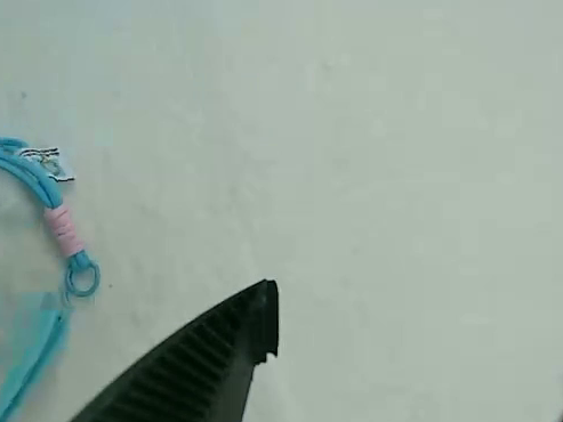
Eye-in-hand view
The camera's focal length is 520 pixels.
Question: So how far away from us is the small tag at [45, 161] in this picture? (Unit: cm)
Answer: 33.2

Question: What is the depth value of point [481, 419]? (Unit: cm)
Answer: 31.9

Question: What's the range from the camera to point [535, 138]? (Unit: cm)
Answer: 35.9

Question: Along the viewing direction, how far away is point [142, 310]? (Unit: cm)
Answer: 31.8

